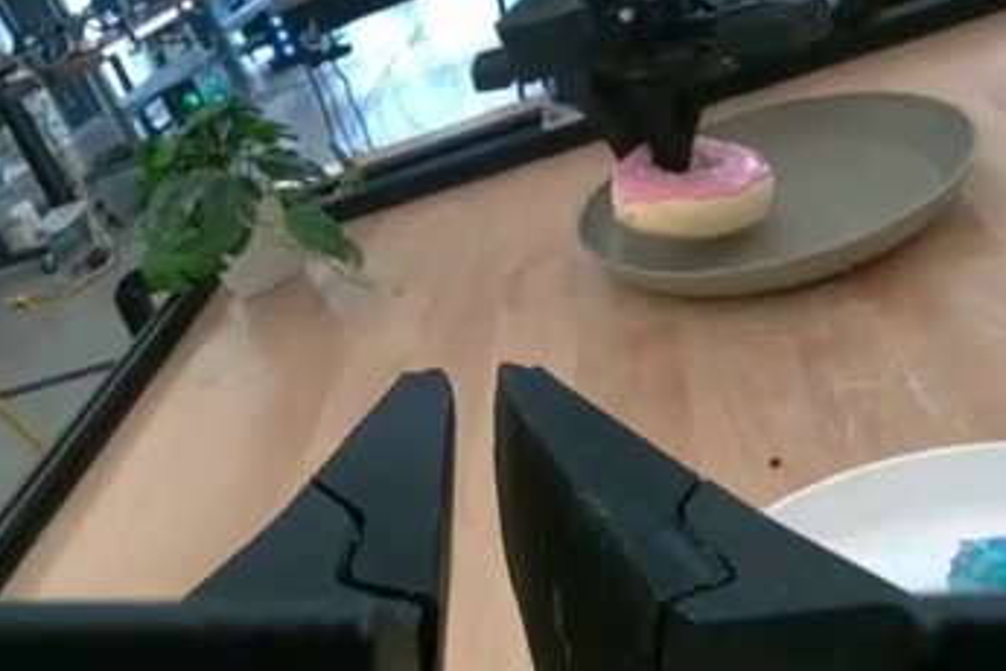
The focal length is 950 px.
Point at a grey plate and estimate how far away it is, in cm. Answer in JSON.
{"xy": [870, 153], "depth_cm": 49.7}
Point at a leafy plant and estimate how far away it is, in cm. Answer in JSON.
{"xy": [228, 167], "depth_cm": 66.3}
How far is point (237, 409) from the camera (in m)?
0.558
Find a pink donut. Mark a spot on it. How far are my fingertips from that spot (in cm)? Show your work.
Where the fingertips would meet: pixel (462, 392), depth ≈ 11.0 cm
Pink donut: pixel (701, 202), depth ≈ 46.8 cm
Forward = object depth - fingertip depth = 46.8 - 11.0 = 35.8 cm
Right of the fingertips ≈ 15.2 cm
Down from the fingertips ≈ -3.1 cm
Distance = √(forward² + right² + down²) = √(35.8² + 15.2² + (-3.1)²) = 39.0 cm
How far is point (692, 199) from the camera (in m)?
0.470
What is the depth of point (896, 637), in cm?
3.6
